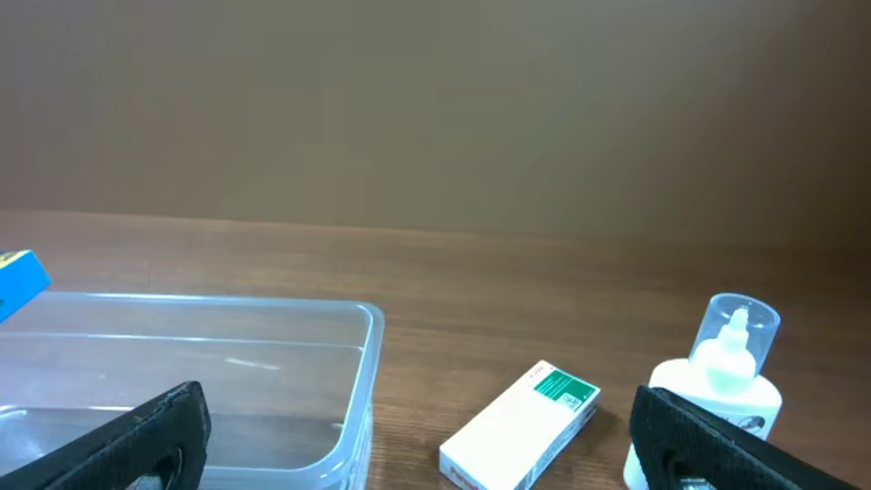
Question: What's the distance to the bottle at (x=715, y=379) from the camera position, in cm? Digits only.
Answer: 22.3

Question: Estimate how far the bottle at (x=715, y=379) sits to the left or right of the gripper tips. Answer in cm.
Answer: right: 14.4

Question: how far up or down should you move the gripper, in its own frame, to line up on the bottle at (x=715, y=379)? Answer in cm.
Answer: down: 8.4

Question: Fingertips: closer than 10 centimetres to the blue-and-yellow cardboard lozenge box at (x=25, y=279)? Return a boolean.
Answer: False

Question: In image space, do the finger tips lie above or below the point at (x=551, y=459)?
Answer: Above

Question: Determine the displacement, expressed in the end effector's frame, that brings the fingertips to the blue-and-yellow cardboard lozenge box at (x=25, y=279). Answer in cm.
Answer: left: 25.8, then down: 6.5, then forward: 16.9

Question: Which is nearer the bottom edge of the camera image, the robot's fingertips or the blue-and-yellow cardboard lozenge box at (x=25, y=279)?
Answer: The robot's fingertips

